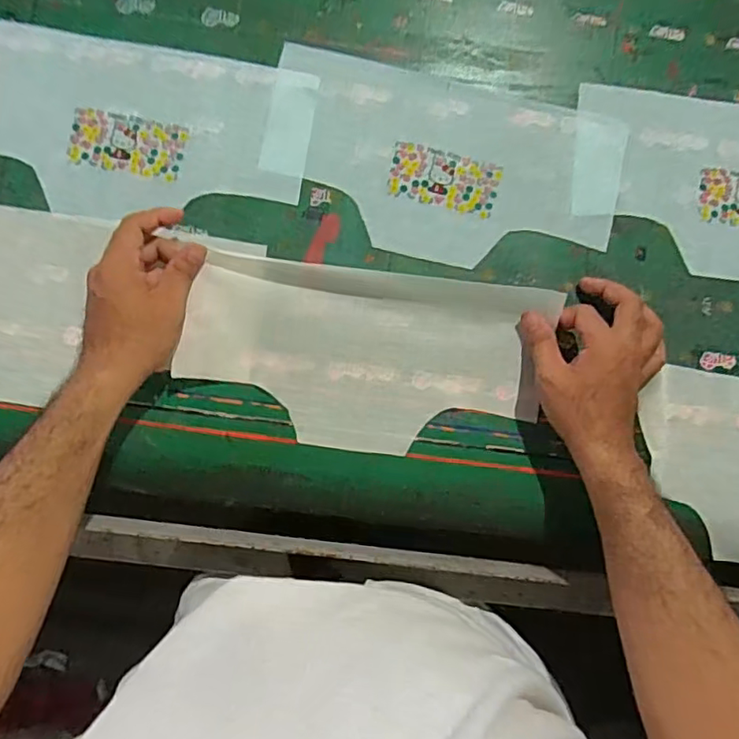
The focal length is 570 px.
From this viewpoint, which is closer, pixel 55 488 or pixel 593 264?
pixel 55 488

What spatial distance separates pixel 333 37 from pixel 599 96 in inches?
10.04

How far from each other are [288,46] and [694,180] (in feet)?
1.32

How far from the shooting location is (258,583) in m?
0.41

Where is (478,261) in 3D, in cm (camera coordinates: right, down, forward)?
(9.9, -9.8, 52.2)

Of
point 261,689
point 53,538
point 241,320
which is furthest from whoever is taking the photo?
point 241,320

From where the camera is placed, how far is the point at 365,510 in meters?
0.51

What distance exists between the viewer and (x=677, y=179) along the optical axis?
0.55 m

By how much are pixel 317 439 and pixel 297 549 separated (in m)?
0.09

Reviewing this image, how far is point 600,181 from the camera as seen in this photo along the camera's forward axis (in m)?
0.53

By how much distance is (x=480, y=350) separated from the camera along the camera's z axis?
0.51 meters

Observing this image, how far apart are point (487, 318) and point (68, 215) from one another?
38.3cm

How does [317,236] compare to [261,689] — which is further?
[317,236]

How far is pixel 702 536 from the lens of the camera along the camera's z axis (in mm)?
520

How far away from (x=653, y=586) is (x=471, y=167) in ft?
1.23

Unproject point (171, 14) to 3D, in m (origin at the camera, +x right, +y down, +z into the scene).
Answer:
(-0.183, -0.327, 0.530)

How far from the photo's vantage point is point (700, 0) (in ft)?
1.83

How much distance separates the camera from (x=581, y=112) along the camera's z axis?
0.54 m

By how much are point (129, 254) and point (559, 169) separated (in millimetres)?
385

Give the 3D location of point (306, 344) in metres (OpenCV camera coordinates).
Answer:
(-0.056, -0.022, 0.507)

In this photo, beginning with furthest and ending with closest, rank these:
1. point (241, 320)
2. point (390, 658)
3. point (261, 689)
point (241, 320), point (390, 658), point (261, 689)

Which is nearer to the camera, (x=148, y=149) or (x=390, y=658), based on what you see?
(x=390, y=658)

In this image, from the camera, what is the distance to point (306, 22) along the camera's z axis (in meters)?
0.54
